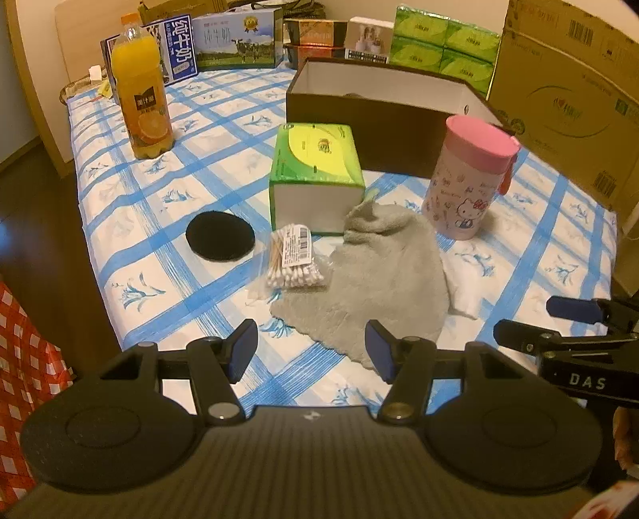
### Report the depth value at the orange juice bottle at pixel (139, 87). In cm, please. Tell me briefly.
The camera is 37.2 cm from the orange juice bottle at pixel (139, 87).

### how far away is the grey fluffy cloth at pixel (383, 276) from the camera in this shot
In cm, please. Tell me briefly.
Maybe 29.6 cm.

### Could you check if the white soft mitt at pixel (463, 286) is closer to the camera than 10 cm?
no

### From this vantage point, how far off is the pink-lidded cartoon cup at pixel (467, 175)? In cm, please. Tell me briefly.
Close to 28.9 cm.

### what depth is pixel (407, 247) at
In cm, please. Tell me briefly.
It's about 31.5 cm away.

